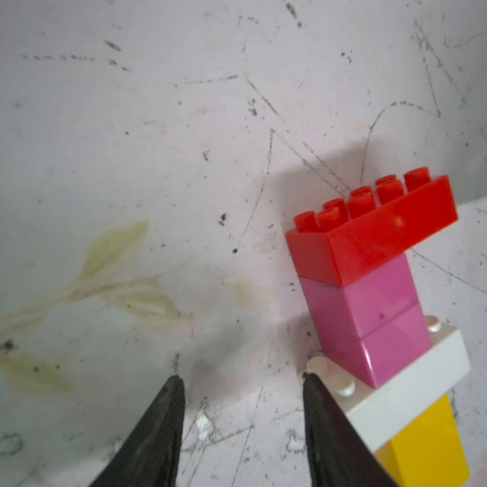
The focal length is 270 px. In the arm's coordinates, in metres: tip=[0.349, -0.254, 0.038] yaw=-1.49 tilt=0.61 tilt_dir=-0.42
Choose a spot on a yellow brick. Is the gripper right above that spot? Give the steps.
Yellow brick: pixel (428, 447)
Spot straight below the gripper: (228, 368)
Gap right in the picture ≈ 0.075 m
Gap up in the picture ≈ -0.027 m
Picture right, in the arm's axes = (cos(yaw), sin(yaw)) = (cos(-1.49), sin(-1.49)) = (0.081, -0.997)
Picture up, in the arm's axes = (-sin(yaw), cos(yaw)) = (0.997, 0.081)
Move = gap right × picture right + gap up × picture up = 0.075 × (0.081, -0.997) + (-0.027) × (0.997, 0.081) = (-0.021, -0.077) m
Goal = tip + move = (0.349, -0.254) + (-0.021, -0.077) = (0.328, -0.331) m
Length of the move = √((-0.021)² + (-0.077)²) = 0.080 m
Lined up (within 0.02 m)? 0.080 ≥ 0.02, so no
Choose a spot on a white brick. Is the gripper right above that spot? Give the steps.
White brick: pixel (411, 380)
Spot straight below the gripper: (228, 368)
Gap right in the picture ≈ 0.065 m
Gap up in the picture ≈ 0.000 m
Picture right, in the arm's axes = (cos(yaw), sin(yaw)) = (cos(-1.49), sin(-1.49)) = (0.081, -0.997)
Picture up, in the arm's axes = (-sin(yaw), cos(yaw)) = (0.997, 0.081)
Move = gap right × picture right + gap up × picture up = 0.065 × (0.081, -0.997) + 0.000 × (0.997, 0.081) = (0.005, -0.065) m
Goal = tip + move = (0.349, -0.254) + (0.005, -0.065) = (0.354, -0.319) m
Length of the move = √(0.005² + (-0.065)²) = 0.065 m
Lined up (within 0.02 m)? 0.065 ≥ 0.02, so no
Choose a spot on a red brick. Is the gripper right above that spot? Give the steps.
Red brick: pixel (374, 235)
Spot straight below the gripper: (228, 368)
Gap right in the picture ≈ 0.046 m
Gap up in the picture ≈ 0.051 m
Picture right, in the arm's axes = (cos(yaw), sin(yaw)) = (cos(-1.49), sin(-1.49)) = (0.081, -0.997)
Picture up, in the arm's axes = (-sin(yaw), cos(yaw)) = (0.997, 0.081)
Move = gap right × picture right + gap up × picture up = 0.046 × (0.081, -0.997) + 0.051 × (0.997, 0.081) = (0.055, -0.042) m
Goal = tip + move = (0.349, -0.254) + (0.055, -0.042) = (0.404, -0.296) m
Length of the move = √(0.055² + (-0.042)²) = 0.069 m
Lined up (within 0.02 m)? 0.069 ≥ 0.02, so no
